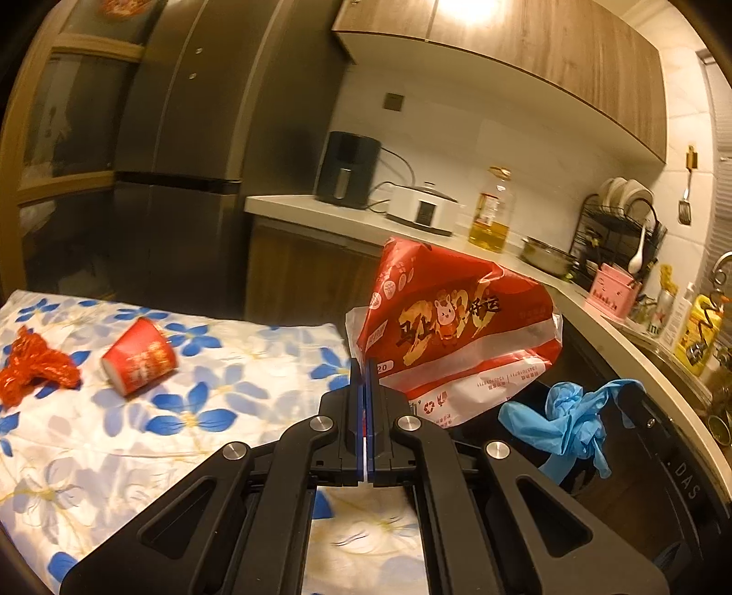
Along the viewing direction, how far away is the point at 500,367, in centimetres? Depth: 15.7 cm.
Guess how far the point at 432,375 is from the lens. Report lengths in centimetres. I'd estimate 15.2 cm.
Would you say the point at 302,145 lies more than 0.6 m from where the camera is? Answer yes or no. Yes
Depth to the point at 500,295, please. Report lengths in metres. Maybe 0.157 m.
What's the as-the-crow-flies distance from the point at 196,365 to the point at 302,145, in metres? The distance is about 0.992 m.
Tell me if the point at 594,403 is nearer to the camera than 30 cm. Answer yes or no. Yes
